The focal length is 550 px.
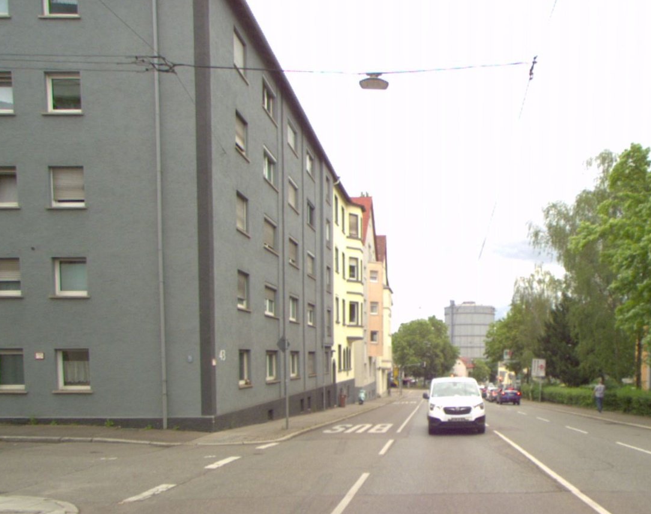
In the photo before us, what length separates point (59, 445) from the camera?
1488 cm

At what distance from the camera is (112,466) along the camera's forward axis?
11.7m

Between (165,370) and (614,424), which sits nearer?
(165,370)

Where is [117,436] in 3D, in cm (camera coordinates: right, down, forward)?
(-565, 501, 1579)

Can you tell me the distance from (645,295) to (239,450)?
18.4 m

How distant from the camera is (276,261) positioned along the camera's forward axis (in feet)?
77.8

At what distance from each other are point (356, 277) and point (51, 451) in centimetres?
3056

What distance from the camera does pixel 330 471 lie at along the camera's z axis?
10278 millimetres

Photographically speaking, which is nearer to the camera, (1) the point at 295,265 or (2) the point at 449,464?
(2) the point at 449,464

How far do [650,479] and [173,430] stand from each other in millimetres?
13055

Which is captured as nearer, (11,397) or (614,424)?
(11,397)

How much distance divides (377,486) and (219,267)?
10.7 m

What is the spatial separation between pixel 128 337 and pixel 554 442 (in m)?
12.7

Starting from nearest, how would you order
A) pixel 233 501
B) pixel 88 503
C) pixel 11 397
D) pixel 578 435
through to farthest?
1. pixel 233 501
2. pixel 88 503
3. pixel 578 435
4. pixel 11 397

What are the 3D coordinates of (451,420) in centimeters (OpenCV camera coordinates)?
(390, 496, 1600)

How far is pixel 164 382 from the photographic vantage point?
16694mm

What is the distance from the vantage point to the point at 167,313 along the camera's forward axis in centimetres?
1707

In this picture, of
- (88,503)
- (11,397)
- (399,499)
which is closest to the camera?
(399,499)

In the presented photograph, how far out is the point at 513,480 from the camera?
839cm

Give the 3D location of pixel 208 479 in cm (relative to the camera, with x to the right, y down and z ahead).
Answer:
(-212, 405, 997)

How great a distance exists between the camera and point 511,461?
10359mm

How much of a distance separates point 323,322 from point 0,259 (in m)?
16.8

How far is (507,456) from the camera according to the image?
437 inches
